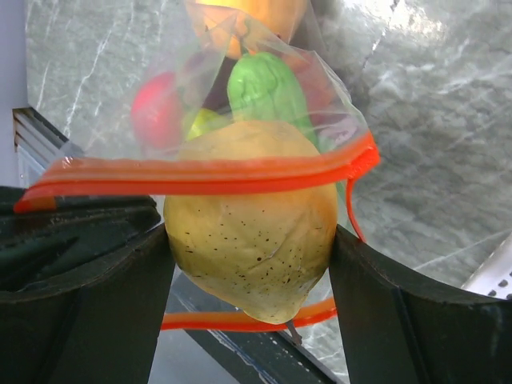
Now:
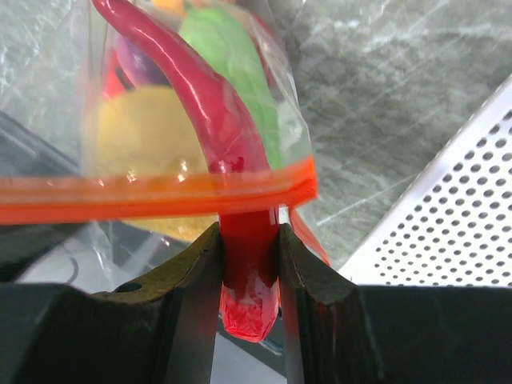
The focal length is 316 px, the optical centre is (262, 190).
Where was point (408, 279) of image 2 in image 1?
hidden
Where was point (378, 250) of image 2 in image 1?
hidden
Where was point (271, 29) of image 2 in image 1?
[339, 76]
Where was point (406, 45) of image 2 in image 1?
[489, 85]
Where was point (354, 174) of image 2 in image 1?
[429, 227]
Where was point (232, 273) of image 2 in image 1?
moved
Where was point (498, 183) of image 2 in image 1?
out of view
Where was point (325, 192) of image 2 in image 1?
[393, 246]
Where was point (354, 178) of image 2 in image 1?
[429, 231]
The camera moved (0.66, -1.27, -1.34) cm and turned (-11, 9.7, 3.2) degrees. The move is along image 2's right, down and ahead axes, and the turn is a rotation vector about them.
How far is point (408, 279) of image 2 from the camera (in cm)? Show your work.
Match in image 1: hidden, so can't triangulate
Depth: about 31.4 cm
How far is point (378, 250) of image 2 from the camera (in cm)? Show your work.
Match in image 1: hidden, so can't triangulate
Depth: about 31.2 cm
